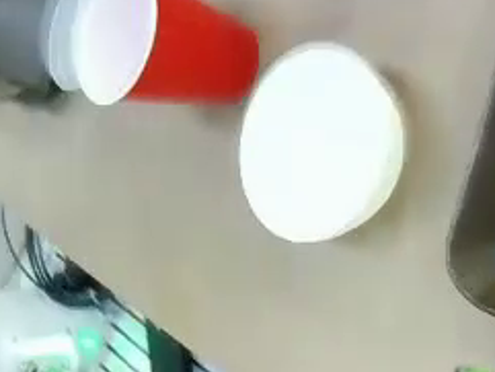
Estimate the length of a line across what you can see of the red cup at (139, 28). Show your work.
Real span ≈ 12.8 cm
Edge pixels: (74, 28), (249, 28)
Apparent span = 249 - 74 = 175 px
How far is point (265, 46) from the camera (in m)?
0.54
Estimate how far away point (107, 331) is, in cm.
91.9
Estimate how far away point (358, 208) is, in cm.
41.2
